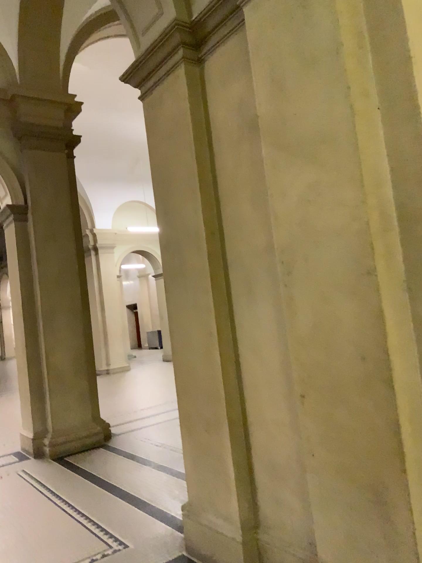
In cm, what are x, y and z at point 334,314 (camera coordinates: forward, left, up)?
(201, -53, -17)

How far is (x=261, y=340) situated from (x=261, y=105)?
3.95 ft

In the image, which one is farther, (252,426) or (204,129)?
(204,129)

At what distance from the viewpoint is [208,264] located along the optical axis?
276 centimetres

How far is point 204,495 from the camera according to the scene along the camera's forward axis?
2883 mm

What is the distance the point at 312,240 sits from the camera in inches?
82.4

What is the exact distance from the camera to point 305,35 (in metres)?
2.05

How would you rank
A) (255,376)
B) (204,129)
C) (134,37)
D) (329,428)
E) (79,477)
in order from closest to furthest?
(329,428) → (255,376) → (204,129) → (134,37) → (79,477)

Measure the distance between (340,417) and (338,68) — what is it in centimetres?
147

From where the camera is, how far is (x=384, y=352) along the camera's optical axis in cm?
183

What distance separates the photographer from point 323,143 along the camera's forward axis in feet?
6.59

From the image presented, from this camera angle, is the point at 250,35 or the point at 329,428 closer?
the point at 329,428

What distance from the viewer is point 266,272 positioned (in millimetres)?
2426

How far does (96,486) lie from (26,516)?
70 cm

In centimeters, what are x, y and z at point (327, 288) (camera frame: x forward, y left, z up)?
(203, -51, -6)

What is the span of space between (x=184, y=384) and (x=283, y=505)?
0.91 meters

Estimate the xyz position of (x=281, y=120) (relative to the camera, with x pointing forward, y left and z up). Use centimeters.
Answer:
(220, -34, 73)

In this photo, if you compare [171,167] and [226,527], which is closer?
[226,527]

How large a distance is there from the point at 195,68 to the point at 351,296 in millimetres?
1725

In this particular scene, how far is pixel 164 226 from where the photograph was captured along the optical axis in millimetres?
3039

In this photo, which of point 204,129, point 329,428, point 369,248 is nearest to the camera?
point 369,248

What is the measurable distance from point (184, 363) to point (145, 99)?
1.82 m

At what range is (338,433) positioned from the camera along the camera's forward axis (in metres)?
2.01
